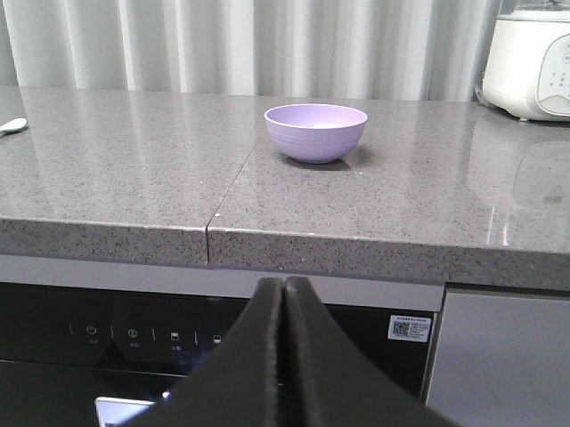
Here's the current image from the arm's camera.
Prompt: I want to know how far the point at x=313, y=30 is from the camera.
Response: 94 cm or so.

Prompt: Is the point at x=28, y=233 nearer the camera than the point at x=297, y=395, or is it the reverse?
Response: Going with the point at x=297, y=395.

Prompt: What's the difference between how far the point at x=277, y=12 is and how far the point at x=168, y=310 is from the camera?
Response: My estimate is 48 cm.

